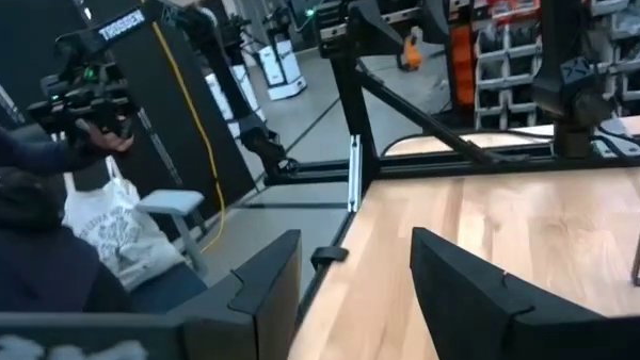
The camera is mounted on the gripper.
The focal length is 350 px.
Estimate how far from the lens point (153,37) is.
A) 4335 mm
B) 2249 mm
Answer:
B
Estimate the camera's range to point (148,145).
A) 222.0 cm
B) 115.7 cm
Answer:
A
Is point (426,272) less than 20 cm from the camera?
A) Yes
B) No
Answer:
A
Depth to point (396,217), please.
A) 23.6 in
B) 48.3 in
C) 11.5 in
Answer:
A
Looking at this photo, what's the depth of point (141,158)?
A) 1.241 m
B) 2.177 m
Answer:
B
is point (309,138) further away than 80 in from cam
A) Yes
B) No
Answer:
A
